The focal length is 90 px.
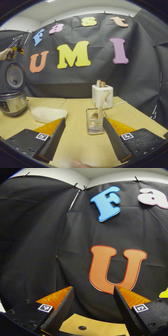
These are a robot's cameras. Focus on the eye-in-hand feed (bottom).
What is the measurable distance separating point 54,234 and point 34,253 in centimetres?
20.8

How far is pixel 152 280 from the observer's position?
0.259m

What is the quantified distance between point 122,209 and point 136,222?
12.4cm

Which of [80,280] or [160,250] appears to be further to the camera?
[80,280]

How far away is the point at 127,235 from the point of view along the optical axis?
0.366 m

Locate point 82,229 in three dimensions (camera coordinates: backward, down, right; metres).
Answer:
(-0.526, -0.165, -0.013)

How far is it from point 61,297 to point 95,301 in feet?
1.308

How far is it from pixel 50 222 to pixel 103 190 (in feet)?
1.606

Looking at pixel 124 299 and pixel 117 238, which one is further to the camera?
pixel 117 238

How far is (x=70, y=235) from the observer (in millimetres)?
549

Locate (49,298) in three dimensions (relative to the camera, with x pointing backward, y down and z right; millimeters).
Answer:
(-95, 74, -53)

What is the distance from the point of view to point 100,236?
455 millimetres

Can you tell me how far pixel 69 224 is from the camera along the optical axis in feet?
1.870

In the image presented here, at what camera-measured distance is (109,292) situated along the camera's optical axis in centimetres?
36.5

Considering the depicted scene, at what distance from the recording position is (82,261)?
477 millimetres

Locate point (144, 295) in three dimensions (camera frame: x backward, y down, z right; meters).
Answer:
(-0.263, 0.244, 0.277)

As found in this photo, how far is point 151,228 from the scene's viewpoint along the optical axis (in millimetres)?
287

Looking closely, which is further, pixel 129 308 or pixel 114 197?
pixel 114 197

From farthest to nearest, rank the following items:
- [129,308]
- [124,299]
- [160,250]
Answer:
[160,250], [124,299], [129,308]

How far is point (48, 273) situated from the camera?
21.52 inches

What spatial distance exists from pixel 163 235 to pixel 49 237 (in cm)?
67.8

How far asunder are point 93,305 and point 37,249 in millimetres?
538

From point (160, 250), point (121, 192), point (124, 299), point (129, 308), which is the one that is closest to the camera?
point (129, 308)
